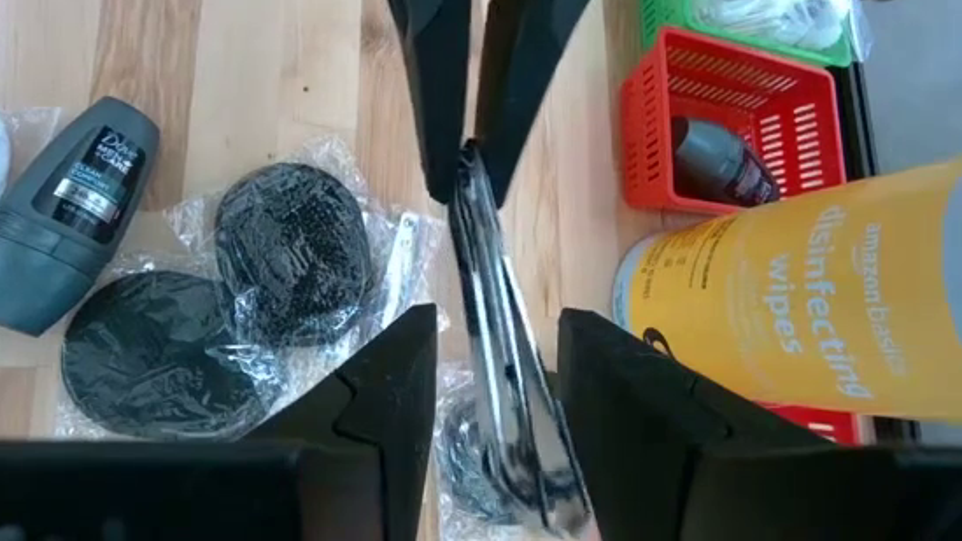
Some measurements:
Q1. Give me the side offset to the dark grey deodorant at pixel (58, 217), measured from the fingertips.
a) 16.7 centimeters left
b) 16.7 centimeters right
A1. a

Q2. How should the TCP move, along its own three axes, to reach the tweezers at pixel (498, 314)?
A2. 0.0 centimeters left, 0.2 centimeters up, 0.1 centimeters forward.

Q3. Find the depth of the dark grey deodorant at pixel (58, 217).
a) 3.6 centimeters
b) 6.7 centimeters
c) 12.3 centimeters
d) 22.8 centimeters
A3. d

